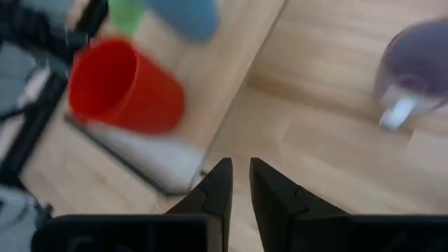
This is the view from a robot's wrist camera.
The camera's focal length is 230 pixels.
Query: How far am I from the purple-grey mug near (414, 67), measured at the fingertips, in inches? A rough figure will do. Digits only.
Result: 11
